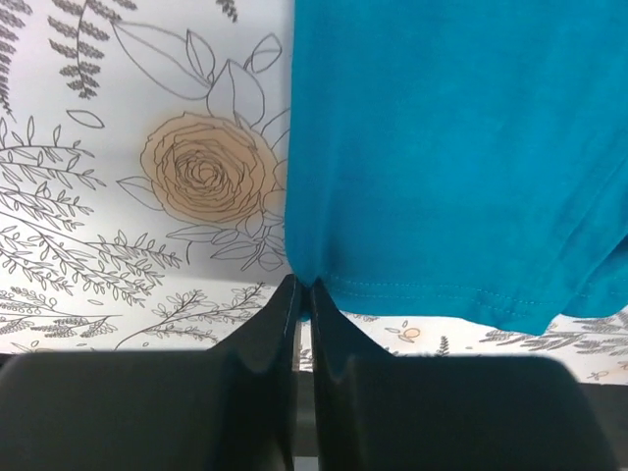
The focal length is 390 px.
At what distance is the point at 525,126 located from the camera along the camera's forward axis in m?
0.108

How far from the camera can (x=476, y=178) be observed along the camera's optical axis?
11.9cm

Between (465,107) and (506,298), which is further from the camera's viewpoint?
(506,298)

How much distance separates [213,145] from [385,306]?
9.3 centimetres

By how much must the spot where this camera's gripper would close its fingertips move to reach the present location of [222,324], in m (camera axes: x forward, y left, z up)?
(0.020, 0.036, -0.020)

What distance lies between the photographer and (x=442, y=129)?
10.8cm

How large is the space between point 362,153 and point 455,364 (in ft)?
0.290

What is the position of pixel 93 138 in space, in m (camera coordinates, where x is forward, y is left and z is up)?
(0.108, 0.060, 0.029)

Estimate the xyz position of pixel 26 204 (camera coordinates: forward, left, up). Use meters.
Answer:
(0.124, 0.091, 0.011)

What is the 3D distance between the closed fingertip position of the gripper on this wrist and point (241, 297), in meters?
0.027

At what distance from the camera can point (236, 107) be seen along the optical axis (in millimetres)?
103

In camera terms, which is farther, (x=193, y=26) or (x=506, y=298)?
(x=506, y=298)

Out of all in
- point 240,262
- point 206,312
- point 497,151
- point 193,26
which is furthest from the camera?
point 206,312

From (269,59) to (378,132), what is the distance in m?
0.036

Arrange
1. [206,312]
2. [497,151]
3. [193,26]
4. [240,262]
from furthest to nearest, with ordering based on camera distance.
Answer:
[206,312]
[240,262]
[497,151]
[193,26]

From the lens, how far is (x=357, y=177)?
0.389 feet

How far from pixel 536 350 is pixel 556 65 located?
0.475ft

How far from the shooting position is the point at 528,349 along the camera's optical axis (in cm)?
18.8

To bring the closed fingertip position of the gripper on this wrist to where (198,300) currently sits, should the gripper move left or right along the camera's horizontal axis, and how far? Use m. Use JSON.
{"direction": "left", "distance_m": 0.043}

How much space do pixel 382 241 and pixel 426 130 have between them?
0.042 metres

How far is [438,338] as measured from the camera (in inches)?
7.08

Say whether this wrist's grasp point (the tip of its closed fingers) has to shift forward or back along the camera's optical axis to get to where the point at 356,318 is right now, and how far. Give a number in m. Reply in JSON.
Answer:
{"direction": "forward", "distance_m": 0.019}

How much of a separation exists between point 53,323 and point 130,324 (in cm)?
3.4

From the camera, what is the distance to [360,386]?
32mm

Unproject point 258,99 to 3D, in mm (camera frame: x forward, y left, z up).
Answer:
(102, 13, 37)

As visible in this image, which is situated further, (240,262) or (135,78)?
(240,262)

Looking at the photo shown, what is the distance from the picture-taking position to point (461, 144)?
112mm
